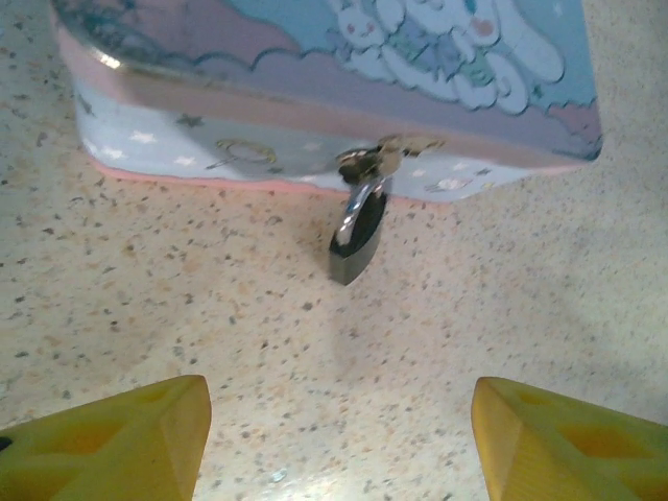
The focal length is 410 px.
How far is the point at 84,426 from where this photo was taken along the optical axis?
0.07 meters

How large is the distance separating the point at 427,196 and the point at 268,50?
118 millimetres

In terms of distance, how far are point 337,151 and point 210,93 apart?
0.165ft

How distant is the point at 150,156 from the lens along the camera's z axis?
118mm

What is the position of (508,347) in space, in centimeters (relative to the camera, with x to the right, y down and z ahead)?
(9.4, 5.2, 21.8)

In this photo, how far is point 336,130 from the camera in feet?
0.35

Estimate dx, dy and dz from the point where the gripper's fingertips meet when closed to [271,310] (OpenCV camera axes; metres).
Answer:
(-0.025, -0.011, 0.062)

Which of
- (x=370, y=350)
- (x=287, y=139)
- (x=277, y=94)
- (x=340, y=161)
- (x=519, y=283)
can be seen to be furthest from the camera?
(x=519, y=283)

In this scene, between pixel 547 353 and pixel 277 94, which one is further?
pixel 547 353

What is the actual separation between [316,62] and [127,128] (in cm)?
4.9

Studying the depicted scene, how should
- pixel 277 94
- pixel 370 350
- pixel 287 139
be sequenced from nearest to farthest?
pixel 277 94
pixel 287 139
pixel 370 350

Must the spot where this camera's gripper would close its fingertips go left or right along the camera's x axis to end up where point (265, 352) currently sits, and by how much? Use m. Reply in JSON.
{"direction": "left", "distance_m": 0.027}

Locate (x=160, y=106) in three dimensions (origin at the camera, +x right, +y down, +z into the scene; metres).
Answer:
(-0.037, -0.031, 0.086)

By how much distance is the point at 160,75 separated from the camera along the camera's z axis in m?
0.07

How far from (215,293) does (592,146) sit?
5.80 inches

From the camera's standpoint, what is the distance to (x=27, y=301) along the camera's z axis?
0.12 metres

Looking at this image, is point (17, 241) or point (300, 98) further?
point (17, 241)

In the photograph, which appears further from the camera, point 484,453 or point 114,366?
point 114,366

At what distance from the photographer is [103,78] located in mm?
75

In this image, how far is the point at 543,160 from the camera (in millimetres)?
139

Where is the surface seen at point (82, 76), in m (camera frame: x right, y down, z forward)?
(-0.049, -0.034, 0.078)

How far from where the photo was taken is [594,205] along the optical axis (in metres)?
0.28

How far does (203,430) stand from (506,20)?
0.493 ft

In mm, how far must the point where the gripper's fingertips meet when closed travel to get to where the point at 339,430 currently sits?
78

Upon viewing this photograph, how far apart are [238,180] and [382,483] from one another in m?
0.14

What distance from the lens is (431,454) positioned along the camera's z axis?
0.598 ft

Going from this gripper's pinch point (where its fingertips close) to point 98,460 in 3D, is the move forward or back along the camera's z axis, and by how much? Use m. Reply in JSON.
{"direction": "back", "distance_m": 0.035}
